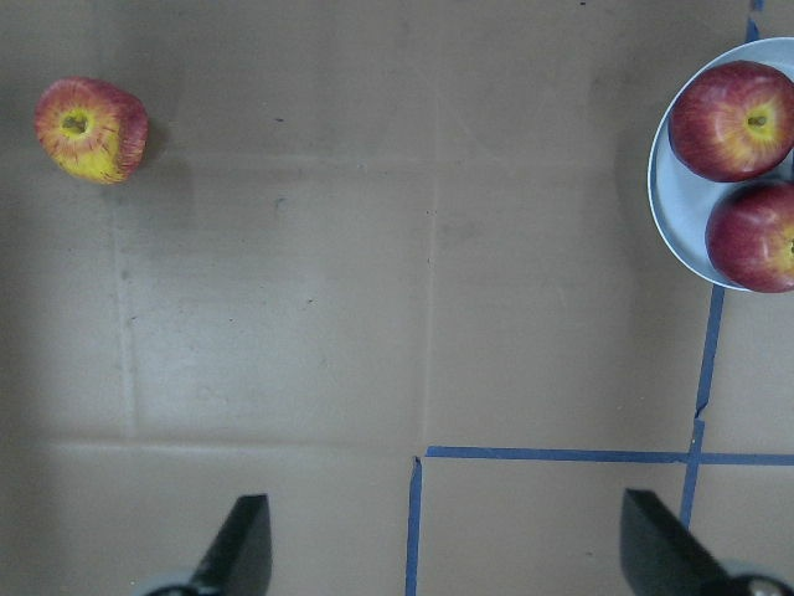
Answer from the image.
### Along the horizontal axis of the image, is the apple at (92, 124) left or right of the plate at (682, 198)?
left

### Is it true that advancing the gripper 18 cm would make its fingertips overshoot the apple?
no

